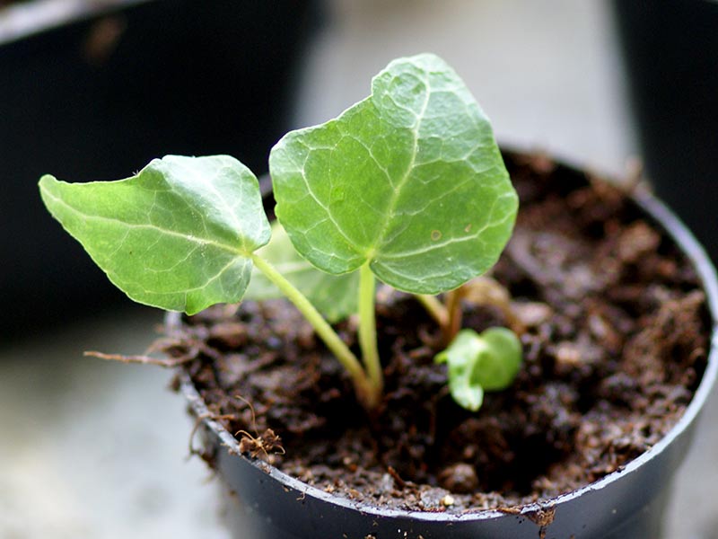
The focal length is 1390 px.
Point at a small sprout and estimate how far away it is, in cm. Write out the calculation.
Location: (327, 212)
Edge pixels: (90, 255), (510, 180)
Apparent size = sqrt((510 - 90)^2 + (255 - 180)^2) = 427 px
True size ≈ 6.1 cm
Distance from the camera = focal length * true size / apparent size = 1390 * 6.1 / 427 = 19.9 cm
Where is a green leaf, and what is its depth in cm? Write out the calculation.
Location: (398, 183)
Edge pixels: (275, 194), (506, 174)
Apparent size = sqrt((506 - 275)^2 + (194 - 174)^2) = 232 px
True size ≈ 3.3 cm
Distance from the camera = focal length * true size / apparent size = 1390 * 3.3 / 232 = 19.8 cm
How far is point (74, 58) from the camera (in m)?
0.296
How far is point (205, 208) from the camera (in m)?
0.192
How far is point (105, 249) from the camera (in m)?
0.190
